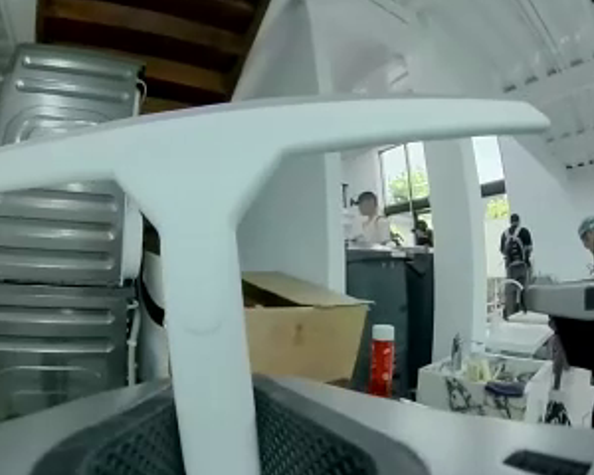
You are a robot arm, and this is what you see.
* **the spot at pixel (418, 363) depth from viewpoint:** 183 cm
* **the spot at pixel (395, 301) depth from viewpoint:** 171 cm
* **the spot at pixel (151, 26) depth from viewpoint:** 132 cm
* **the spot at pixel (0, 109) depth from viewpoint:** 60 cm
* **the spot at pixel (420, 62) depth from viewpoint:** 185 cm
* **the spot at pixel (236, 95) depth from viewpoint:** 216 cm
